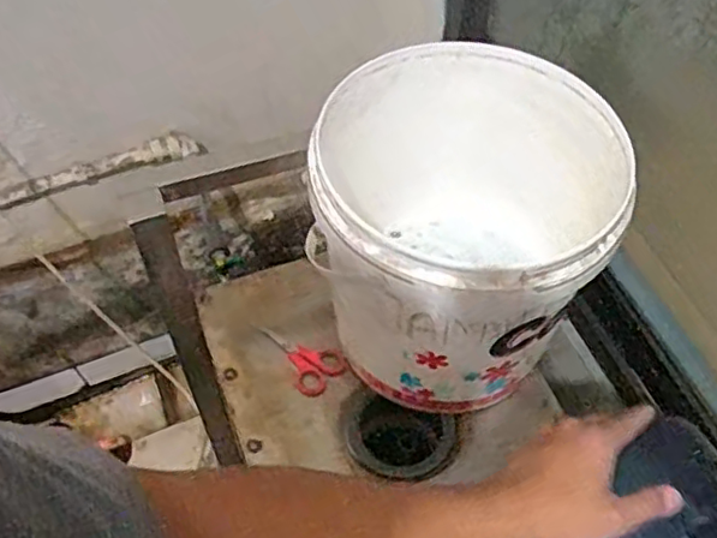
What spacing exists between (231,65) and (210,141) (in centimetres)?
14.2

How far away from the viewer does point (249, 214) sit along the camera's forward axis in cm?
138.7

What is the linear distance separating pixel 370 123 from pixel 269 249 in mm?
684

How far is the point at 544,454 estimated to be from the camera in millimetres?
510

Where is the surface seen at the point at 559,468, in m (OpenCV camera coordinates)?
(0.144, 0.143, 0.503)

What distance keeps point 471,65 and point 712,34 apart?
249mm

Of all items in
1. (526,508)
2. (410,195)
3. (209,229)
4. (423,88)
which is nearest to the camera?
(526,508)

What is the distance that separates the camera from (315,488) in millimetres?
447

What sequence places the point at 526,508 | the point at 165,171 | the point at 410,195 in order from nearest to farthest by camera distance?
the point at 526,508 → the point at 410,195 → the point at 165,171

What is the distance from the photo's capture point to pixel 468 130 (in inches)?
33.33

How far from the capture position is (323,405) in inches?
32.98

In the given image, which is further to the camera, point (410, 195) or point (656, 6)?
point (410, 195)

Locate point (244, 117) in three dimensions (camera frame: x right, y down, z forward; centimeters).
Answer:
(-20.3, -27.2, 129.0)

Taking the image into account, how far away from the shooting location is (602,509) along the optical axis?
501 millimetres

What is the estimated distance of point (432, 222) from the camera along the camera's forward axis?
982mm

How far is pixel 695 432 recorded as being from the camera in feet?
1.937

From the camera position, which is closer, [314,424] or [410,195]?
[314,424]

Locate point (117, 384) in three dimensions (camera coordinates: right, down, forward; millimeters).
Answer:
(-550, 265, 1669)

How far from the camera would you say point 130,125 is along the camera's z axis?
1.100 metres

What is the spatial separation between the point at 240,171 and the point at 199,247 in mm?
178

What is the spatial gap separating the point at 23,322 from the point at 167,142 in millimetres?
473

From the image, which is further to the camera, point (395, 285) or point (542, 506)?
point (395, 285)

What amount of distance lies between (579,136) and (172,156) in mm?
700
